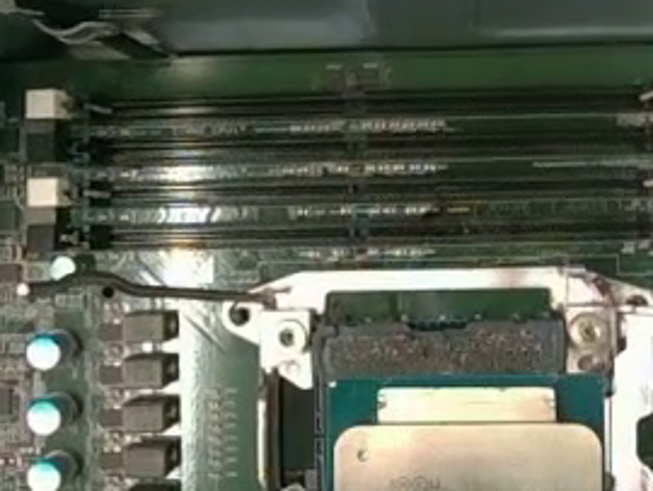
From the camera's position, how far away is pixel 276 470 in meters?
0.23

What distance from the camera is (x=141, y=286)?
23.5cm

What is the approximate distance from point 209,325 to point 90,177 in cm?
4.5

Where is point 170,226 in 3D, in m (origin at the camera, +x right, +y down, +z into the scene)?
(-0.037, -0.005, 0.234)

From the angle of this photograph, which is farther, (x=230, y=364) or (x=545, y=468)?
(x=230, y=364)

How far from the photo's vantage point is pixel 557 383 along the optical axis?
0.521 feet

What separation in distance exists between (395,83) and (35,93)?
0.08 metres

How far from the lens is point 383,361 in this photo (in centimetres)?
22.7

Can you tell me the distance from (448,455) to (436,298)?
0.251ft

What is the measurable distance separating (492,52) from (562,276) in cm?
5.6

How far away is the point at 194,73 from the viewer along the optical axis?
234 millimetres

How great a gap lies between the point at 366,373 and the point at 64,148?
0.09m

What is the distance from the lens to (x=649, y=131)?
0.710 feet

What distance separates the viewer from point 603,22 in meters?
0.21

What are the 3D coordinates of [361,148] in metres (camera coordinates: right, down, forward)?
(0.009, -0.023, 0.229)

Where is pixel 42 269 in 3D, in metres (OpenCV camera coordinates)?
(-0.068, 0.005, 0.239)

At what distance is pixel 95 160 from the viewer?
229 millimetres

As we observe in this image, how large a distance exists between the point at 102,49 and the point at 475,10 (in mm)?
90

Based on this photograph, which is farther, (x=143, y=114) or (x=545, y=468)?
(x=143, y=114)

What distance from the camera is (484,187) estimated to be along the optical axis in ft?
0.74

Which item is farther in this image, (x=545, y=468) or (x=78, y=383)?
(x=78, y=383)
